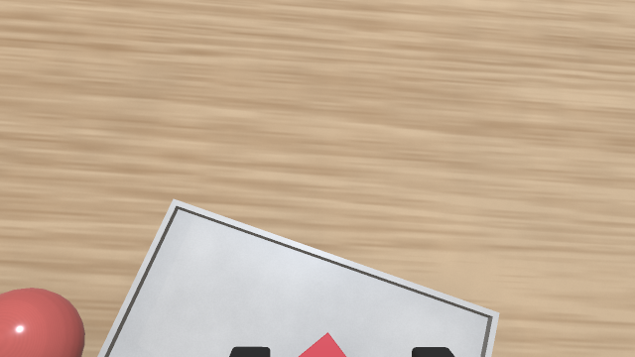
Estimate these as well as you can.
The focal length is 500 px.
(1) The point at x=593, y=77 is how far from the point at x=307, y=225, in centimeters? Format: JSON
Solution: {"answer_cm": 24.9}
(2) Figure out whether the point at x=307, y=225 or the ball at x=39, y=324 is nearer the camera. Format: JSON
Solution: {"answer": "ball at x=39, y=324"}
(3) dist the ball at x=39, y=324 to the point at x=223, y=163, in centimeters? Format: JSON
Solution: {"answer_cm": 14.2}
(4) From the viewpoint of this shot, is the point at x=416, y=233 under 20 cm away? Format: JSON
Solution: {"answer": false}
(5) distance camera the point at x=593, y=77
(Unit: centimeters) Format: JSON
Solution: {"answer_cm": 38.1}
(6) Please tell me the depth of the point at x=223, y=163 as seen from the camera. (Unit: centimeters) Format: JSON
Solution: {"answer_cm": 33.3}
